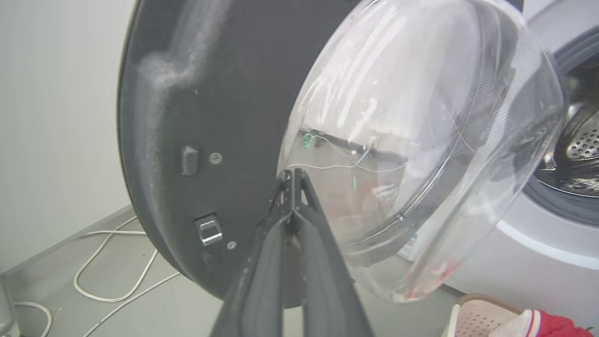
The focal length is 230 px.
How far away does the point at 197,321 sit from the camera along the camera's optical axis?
1.775ft

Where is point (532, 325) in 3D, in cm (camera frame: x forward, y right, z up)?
(38.0, 42.7, -29.5)

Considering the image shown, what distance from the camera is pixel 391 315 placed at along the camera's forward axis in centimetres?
54.7

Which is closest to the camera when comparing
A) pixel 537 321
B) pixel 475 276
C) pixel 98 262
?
pixel 537 321

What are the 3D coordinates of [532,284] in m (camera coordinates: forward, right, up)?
(0.449, 0.495, -0.257)

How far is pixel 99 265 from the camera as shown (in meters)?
0.685

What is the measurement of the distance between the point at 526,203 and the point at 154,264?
3.082ft

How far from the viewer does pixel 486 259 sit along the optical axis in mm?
485

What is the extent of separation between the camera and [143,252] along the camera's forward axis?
2.371 ft

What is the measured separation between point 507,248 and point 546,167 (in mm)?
179

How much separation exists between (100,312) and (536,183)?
1021 millimetres

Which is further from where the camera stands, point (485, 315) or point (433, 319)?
point (433, 319)

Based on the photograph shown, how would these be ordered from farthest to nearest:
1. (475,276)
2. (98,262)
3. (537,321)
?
(98,262), (475,276), (537,321)

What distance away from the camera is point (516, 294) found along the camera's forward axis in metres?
0.478

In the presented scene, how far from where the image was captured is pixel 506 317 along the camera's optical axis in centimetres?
41.4

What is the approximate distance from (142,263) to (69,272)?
0.738 ft

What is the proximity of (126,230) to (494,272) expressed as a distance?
3.587 ft

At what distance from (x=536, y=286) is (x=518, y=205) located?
0.192m

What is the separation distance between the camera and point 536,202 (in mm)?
406

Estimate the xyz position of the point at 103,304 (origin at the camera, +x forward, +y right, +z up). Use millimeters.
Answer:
(586, -519, -379)

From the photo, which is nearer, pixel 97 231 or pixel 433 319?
pixel 433 319

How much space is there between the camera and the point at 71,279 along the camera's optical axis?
64.3 cm

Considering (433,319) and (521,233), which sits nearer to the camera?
(521,233)
